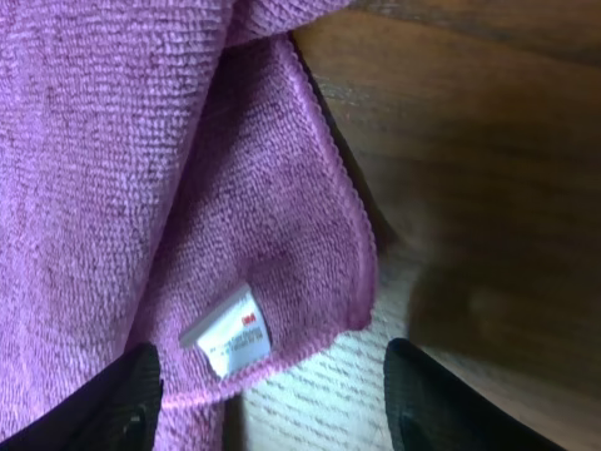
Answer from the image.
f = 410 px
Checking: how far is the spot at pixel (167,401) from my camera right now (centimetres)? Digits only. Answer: 11.8
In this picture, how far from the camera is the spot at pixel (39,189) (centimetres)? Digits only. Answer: 11.3
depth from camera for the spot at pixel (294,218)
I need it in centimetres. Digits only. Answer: 10.5
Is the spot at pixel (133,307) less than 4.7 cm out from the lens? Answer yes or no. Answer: No.
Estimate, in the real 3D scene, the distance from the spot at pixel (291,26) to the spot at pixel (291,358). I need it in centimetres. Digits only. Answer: 8.3
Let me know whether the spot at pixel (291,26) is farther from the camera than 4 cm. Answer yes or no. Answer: Yes.
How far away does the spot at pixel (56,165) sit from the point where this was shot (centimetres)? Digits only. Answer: 10.8
